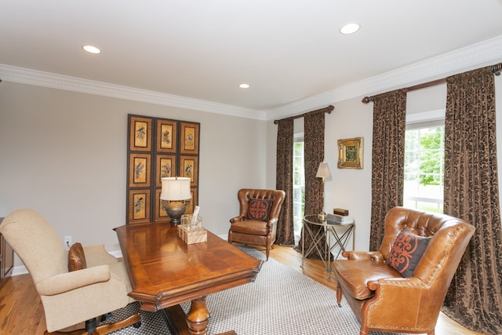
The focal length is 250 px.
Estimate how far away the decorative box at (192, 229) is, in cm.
226.8
